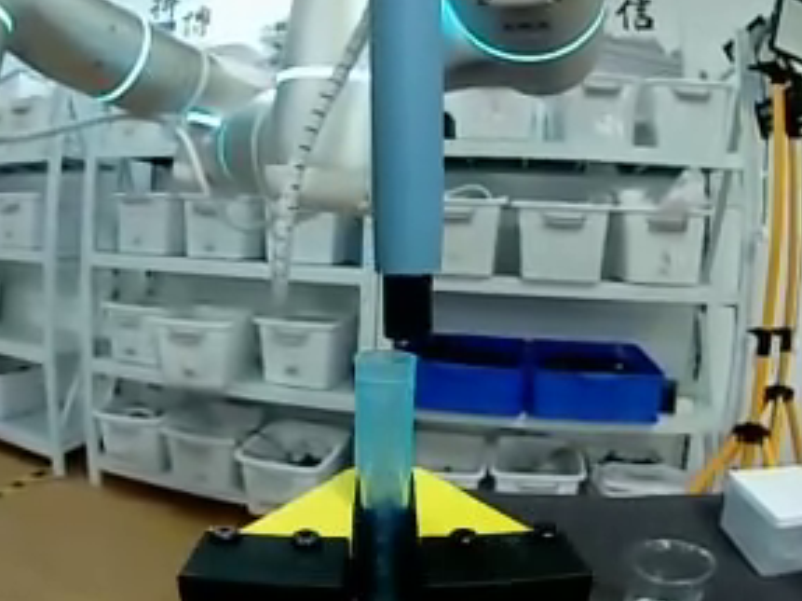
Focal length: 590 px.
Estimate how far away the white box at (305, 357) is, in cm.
204.0
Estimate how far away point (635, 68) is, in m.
2.153
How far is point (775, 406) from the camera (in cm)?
163.6
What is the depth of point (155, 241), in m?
2.082
